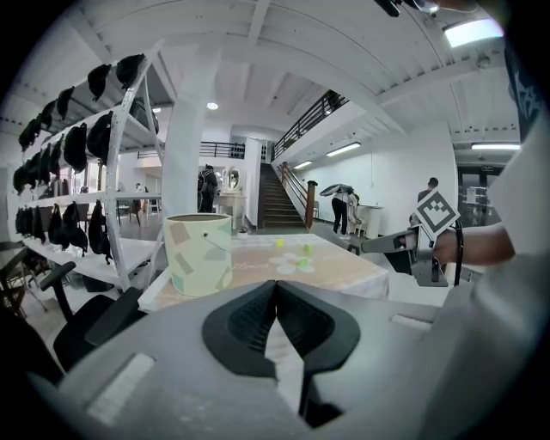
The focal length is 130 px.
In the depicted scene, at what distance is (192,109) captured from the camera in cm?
71.3

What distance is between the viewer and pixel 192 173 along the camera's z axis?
872 mm

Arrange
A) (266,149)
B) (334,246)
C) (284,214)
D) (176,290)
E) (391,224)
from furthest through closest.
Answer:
(266,149)
(284,214)
(391,224)
(334,246)
(176,290)

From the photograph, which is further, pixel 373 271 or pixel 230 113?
pixel 230 113

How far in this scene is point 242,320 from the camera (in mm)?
64

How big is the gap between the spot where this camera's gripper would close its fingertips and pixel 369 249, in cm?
21.5

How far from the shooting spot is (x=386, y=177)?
2397 millimetres

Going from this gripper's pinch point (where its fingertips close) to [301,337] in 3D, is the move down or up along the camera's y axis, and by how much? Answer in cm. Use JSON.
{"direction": "down", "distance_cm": 3.0}

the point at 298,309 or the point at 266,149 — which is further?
the point at 266,149

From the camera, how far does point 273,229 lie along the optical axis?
313.4 centimetres

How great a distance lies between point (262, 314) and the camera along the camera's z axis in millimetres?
83

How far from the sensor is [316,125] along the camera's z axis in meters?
2.922

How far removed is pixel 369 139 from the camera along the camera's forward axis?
2657 mm

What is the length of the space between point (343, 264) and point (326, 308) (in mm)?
499

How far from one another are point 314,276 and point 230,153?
661.3cm

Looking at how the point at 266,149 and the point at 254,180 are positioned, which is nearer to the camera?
the point at 254,180

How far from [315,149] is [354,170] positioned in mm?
1387

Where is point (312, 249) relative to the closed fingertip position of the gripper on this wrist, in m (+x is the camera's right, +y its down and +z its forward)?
(0.185, 0.107, 0.521)

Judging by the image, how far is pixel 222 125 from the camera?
504.8 centimetres

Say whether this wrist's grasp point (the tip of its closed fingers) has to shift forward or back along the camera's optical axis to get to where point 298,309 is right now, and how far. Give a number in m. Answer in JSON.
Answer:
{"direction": "back", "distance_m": 0.034}

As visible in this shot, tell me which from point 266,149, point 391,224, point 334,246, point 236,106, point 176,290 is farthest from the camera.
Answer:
point 266,149

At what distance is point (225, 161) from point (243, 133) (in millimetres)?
1647

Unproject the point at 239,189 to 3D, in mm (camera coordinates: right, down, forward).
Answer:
(-862, -707, 3096)

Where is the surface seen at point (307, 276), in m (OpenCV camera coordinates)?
(0.107, 0.189, 0.392)

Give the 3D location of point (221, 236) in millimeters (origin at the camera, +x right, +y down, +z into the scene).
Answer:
(-124, 44, 289)

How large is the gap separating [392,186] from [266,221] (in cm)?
316.5

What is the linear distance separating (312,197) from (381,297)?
317.2cm
